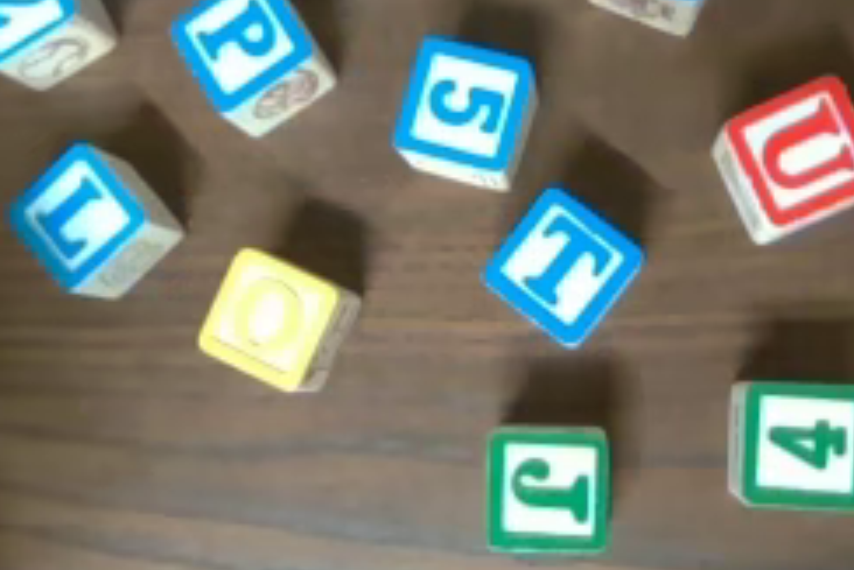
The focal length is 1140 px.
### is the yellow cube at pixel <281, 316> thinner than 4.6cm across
yes

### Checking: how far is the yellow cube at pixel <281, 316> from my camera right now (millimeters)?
approximately 297mm

